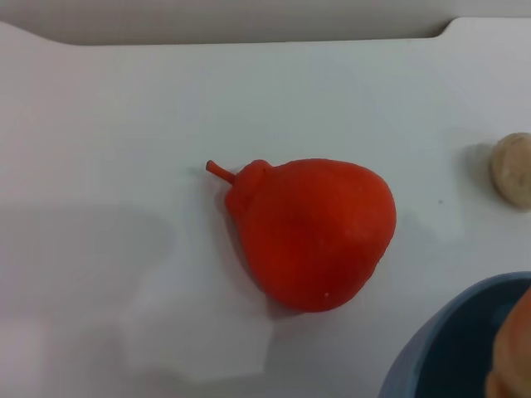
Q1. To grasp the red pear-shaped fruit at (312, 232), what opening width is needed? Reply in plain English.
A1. 7.8 centimetres, roughly.

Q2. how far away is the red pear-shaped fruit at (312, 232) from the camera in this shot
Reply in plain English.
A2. I'd estimate 23.5 centimetres.

